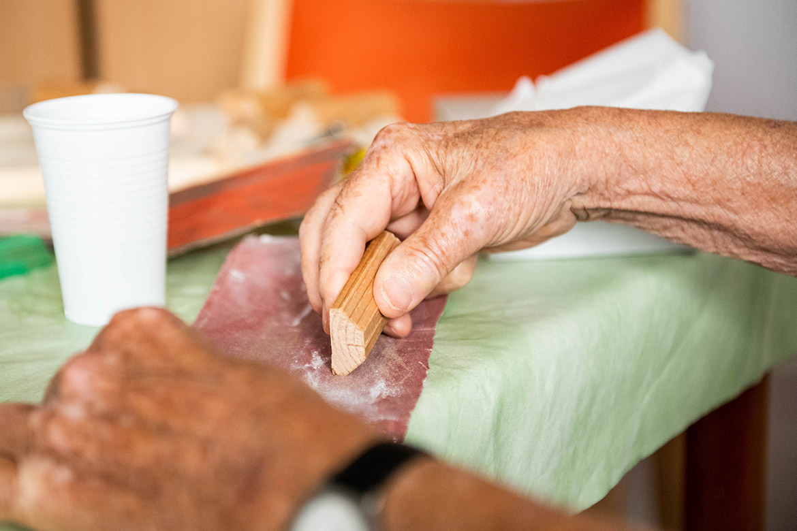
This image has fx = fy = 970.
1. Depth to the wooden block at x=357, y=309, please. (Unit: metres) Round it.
Looks like 0.36 metres.
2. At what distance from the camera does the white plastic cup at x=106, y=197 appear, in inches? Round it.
It's roughly 15 inches from the lens.
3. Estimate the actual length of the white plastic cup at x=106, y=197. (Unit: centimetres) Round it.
9 centimetres, roughly.
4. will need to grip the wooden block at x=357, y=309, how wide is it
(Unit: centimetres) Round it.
That'd be about 2 centimetres.
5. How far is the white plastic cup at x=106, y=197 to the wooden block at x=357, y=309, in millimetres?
About 113 millimetres apart.
